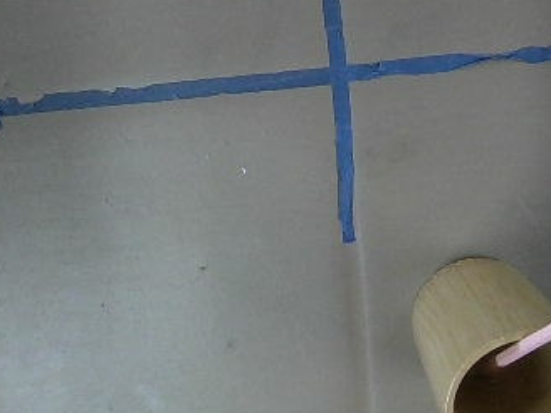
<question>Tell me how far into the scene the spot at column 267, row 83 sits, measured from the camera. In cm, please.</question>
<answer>45.7 cm</answer>
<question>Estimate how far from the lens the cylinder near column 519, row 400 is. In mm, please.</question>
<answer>434 mm</answer>
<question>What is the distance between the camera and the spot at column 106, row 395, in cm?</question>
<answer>50.1 cm</answer>
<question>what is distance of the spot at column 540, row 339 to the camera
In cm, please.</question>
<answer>34.5 cm</answer>
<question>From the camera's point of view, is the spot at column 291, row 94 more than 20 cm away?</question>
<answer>yes</answer>
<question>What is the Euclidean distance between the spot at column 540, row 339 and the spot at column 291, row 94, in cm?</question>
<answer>20.2 cm</answer>
